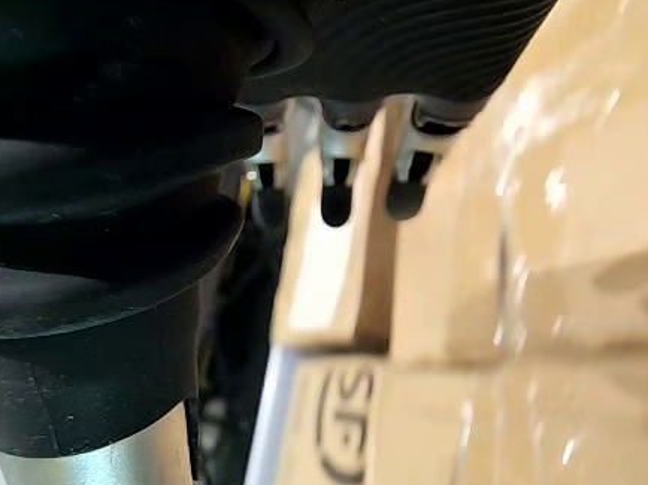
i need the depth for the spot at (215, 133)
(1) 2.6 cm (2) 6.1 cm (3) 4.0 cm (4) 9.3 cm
2

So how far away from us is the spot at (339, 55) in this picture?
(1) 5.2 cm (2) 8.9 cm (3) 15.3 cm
2

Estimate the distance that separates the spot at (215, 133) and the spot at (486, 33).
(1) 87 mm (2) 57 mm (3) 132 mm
2

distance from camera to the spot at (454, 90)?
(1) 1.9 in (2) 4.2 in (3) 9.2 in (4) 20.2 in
2

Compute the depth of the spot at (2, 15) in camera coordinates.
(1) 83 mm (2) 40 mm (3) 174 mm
2

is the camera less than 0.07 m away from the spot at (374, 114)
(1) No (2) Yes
1

